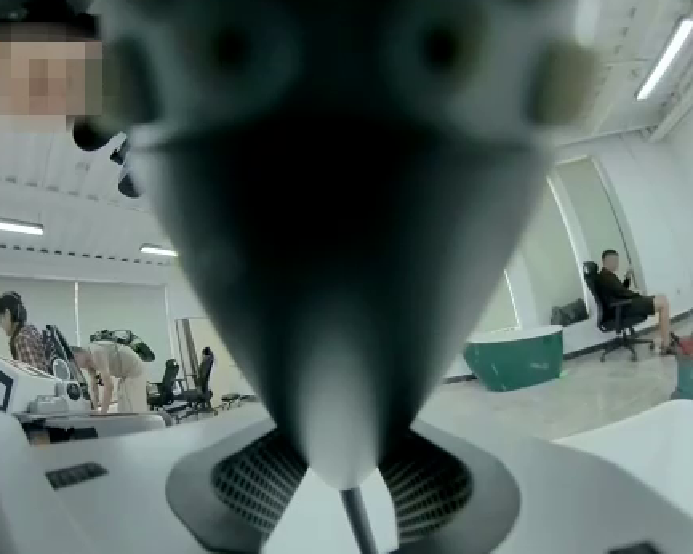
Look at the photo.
Range to the spot at (535,237)?

2.89 metres.

Quick check: how far is the spot at (535,237) from the spot at (464,373)?

2.18 metres.

What's the camera's distance to the spot at (464,373)?

3.13 metres.

what depth is the spot at (500,301) at

3.17 metres.

How far away does the spot at (552,272) sit from the point where this was shot?

2.76 metres.

How far apart, point to point, are the spot at (500,301) and the spot at (543,255)?

0.90 metres.

how far is it the spot at (551,188) to the spot at (541,256)

1.01 metres.

